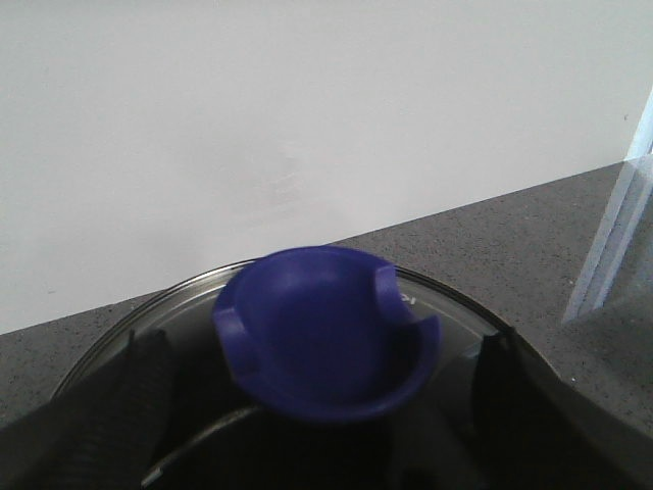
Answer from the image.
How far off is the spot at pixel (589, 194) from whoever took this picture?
583 mm
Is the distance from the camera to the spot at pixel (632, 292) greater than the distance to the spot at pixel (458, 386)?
yes
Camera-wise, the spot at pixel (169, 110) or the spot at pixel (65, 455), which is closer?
the spot at pixel (65, 455)
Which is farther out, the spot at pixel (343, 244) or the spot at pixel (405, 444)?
the spot at pixel (343, 244)
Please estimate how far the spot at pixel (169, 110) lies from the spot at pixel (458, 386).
267 mm
